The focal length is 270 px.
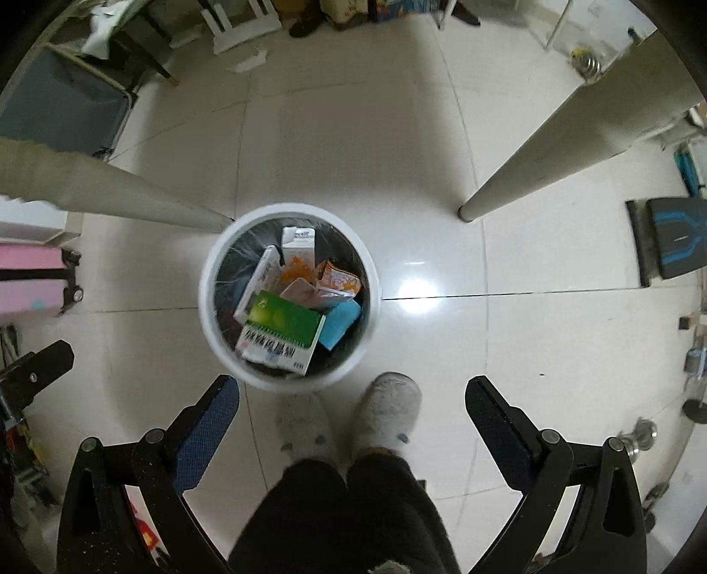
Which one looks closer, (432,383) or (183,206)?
(183,206)

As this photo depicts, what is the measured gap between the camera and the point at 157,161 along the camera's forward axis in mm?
611

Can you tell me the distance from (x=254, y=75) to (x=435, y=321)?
851 millimetres

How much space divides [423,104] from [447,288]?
472 mm

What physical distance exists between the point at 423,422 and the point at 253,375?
43.9 centimetres

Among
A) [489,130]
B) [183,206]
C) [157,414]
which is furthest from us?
[157,414]

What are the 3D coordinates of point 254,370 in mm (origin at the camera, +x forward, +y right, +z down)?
(352, -127, 96)

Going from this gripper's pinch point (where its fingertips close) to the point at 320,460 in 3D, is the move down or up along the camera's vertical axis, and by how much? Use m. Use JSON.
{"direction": "down", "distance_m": 0.291}

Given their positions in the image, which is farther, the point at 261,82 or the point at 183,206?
the point at 261,82

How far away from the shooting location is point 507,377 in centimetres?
57.2

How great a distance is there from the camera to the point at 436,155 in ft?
1.827

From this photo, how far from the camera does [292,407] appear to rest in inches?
21.70

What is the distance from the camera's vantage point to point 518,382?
570mm

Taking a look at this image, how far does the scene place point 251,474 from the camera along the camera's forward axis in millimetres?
629

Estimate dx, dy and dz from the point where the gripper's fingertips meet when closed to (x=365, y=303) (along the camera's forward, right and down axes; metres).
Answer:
(0.216, 0.021, -0.032)

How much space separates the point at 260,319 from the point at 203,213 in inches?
12.10

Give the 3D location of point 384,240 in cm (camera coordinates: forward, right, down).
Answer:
(57.6, 7.9, -12.6)

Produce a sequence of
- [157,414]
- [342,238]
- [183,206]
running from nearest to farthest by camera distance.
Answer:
1. [342,238]
2. [183,206]
3. [157,414]

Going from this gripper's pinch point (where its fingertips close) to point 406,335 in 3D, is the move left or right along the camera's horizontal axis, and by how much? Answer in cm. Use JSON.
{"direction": "right", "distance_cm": 12.6}

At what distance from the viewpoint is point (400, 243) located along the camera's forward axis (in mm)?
574

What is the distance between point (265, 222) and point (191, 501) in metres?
0.982

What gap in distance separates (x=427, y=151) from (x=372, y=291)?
44.4 centimetres

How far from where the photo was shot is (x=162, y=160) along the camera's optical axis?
1.999 ft

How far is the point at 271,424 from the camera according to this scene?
614 millimetres

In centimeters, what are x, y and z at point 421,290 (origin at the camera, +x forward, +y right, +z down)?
(57.7, 15.8, -2.0)

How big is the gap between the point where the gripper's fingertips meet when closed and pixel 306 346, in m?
0.185

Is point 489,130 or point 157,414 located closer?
point 489,130
